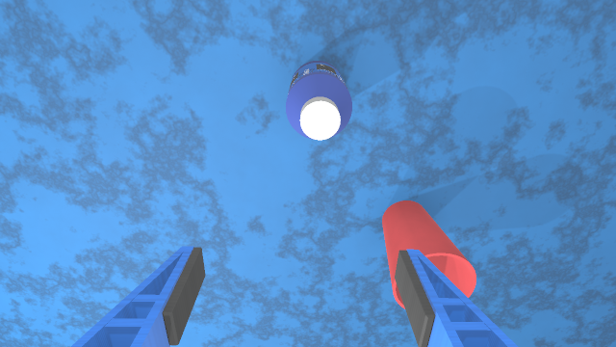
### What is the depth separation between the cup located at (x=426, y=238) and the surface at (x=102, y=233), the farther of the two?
About 10.7 centimeters further away.

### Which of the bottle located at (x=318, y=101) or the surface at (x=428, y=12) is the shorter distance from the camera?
That would be the bottle located at (x=318, y=101).

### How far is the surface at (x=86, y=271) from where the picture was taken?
That's 46.0 centimeters.

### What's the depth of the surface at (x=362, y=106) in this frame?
Close to 35.6 centimeters.

